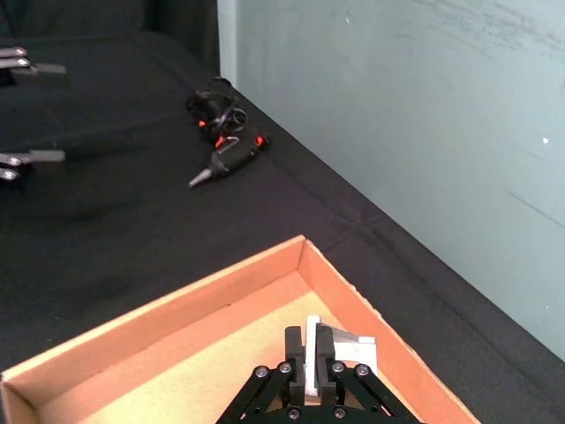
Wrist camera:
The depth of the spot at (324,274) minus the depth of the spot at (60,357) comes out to 3.1 inches.
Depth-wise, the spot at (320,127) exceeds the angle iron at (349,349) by 26.5 inches.
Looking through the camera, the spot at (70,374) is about 8.0 inches away.
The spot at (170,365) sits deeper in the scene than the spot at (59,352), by 1.6 inches.
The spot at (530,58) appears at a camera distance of 17.5 inches.
